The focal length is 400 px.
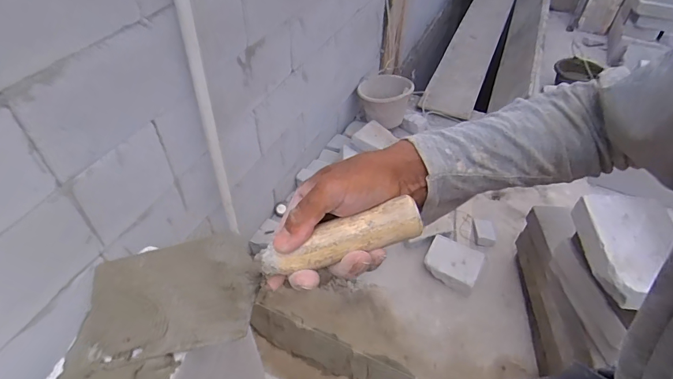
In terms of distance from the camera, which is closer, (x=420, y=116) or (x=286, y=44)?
(x=286, y=44)

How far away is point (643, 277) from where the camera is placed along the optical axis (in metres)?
0.893

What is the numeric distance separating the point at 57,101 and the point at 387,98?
1.706 m

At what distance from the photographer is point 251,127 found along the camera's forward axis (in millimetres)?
1318

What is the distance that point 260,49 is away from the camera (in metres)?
1.237

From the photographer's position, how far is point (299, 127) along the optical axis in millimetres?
1755

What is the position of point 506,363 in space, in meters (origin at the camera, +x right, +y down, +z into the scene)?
(0.582, 0.594, 1.359)

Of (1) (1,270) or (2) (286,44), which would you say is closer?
(1) (1,270)

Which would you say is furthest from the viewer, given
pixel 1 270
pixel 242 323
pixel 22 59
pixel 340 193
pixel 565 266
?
pixel 565 266

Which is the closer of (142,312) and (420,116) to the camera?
(142,312)

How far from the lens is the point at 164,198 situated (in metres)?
1.052

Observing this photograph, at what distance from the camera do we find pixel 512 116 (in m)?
0.353

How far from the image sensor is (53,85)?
26.48 inches

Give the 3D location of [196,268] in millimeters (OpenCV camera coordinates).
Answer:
(-126, 71, 356)

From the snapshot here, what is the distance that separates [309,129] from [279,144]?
0.740 feet

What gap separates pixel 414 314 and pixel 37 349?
45.91 inches

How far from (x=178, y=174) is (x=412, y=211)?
91.1 centimetres

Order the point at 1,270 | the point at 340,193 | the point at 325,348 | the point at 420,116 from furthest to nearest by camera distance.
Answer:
the point at 420,116 → the point at 325,348 → the point at 1,270 → the point at 340,193

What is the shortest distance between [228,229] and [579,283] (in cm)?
107.8

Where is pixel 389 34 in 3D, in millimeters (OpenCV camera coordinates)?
(340, -982, 2526)

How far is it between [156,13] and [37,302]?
0.631m

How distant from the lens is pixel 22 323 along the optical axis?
0.785 meters

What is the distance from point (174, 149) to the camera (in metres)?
1.009
